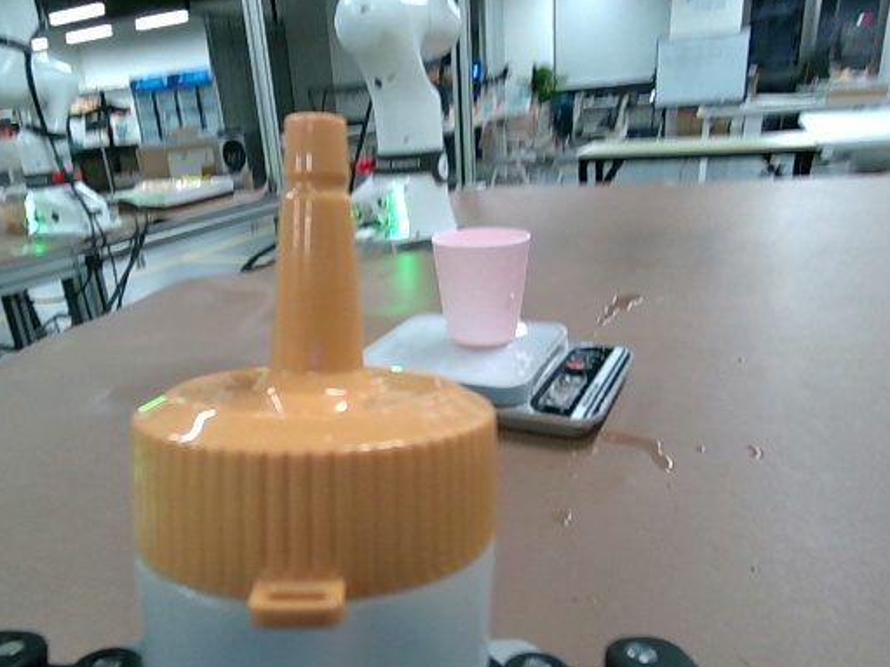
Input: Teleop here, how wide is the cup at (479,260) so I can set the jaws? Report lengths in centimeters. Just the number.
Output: 6.4
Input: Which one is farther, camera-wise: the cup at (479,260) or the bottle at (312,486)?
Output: cup
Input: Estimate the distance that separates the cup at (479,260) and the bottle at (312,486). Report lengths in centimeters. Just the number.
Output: 44.0
